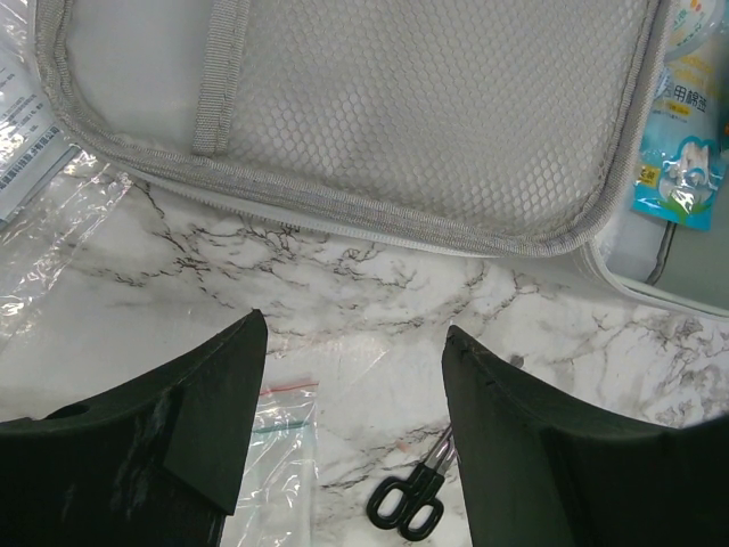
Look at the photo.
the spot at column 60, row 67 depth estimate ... 16 centimeters
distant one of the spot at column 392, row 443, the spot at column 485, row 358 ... the spot at column 392, row 443
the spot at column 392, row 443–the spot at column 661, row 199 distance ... 26 centimeters
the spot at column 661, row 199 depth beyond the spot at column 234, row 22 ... 17 centimeters
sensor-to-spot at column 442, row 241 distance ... 17 centimeters
